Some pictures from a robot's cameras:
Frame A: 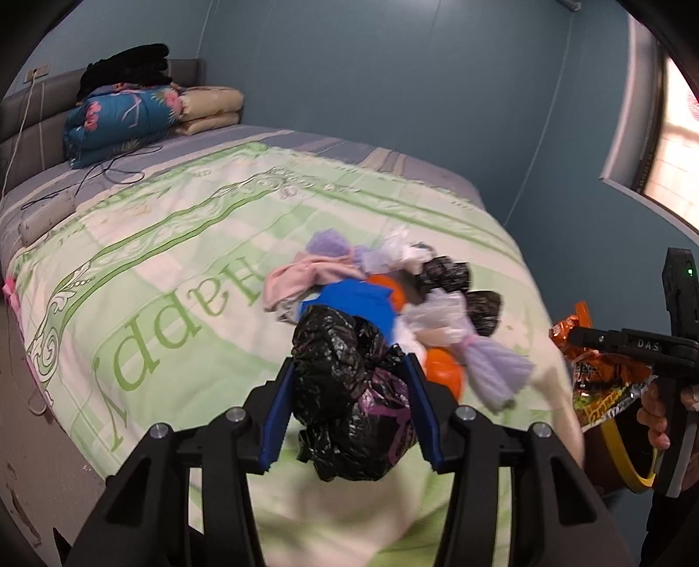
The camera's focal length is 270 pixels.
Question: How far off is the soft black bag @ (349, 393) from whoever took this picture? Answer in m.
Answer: 0.094

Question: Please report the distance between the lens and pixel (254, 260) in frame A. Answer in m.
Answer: 0.341

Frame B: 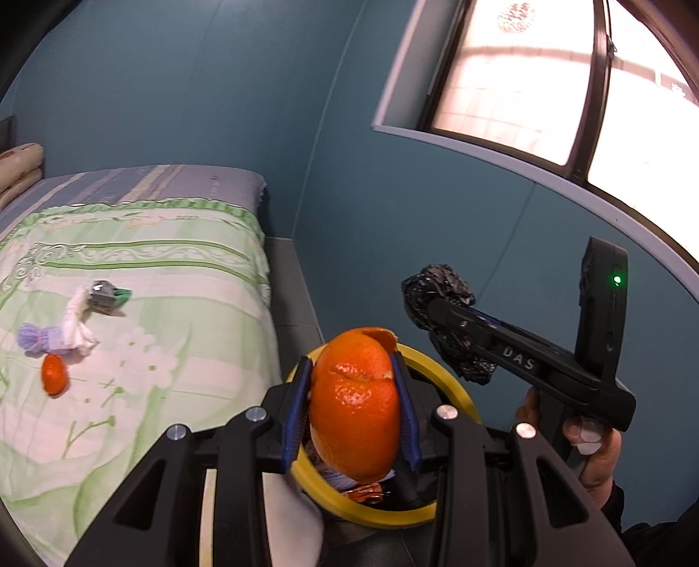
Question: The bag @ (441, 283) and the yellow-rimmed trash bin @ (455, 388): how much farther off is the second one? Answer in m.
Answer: 0.152

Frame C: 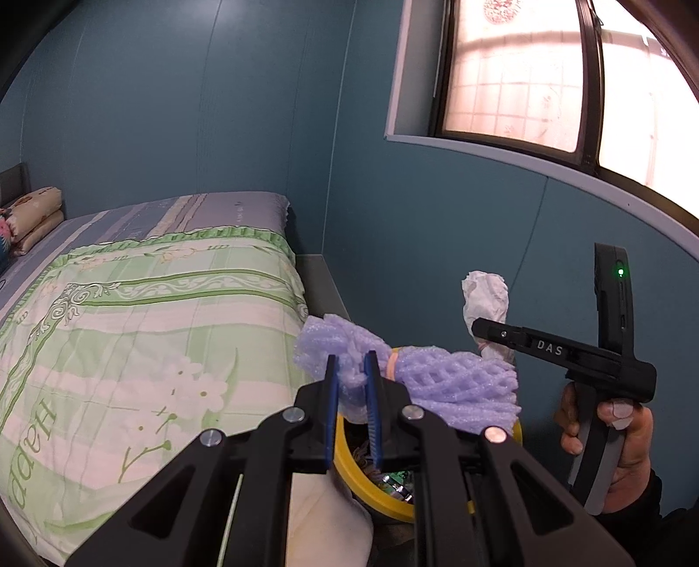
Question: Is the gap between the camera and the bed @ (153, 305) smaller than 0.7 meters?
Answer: yes

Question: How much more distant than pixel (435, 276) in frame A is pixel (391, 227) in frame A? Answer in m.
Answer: 0.185

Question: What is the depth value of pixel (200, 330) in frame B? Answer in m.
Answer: 0.340

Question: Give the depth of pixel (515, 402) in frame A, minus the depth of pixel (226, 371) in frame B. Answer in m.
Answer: -0.082

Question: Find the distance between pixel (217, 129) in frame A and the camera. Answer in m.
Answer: 1.385

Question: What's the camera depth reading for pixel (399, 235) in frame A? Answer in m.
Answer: 0.398

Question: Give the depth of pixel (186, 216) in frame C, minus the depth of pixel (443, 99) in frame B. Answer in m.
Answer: 0.339

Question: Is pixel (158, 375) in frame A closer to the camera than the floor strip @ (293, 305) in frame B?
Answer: yes

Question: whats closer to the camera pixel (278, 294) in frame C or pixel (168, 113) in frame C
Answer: pixel (278, 294) in frame C

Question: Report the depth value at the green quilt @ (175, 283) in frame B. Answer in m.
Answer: 0.398

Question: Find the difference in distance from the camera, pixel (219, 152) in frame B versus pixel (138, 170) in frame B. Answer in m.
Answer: 0.277

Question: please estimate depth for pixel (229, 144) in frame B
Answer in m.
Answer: 1.312

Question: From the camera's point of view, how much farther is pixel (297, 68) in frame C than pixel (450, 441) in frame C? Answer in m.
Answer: 1.097

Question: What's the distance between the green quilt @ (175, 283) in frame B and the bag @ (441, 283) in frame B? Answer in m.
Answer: 0.423

